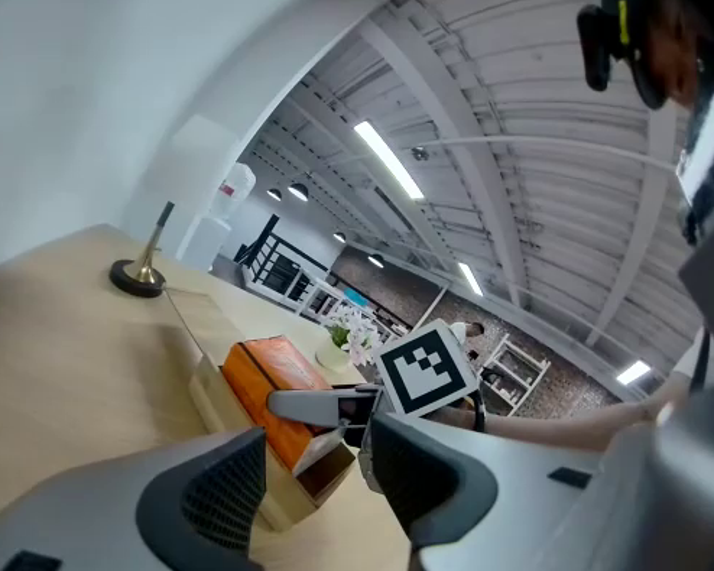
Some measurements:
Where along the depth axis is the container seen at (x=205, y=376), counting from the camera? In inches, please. ~8.4 inches
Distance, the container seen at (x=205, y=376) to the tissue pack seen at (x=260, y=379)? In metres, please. ~0.090 metres
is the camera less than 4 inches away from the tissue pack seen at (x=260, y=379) no
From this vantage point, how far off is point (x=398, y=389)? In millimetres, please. ~157 millimetres
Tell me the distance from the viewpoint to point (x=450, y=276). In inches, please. ~195.4 inches
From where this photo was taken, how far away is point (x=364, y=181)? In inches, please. ~169.1 inches
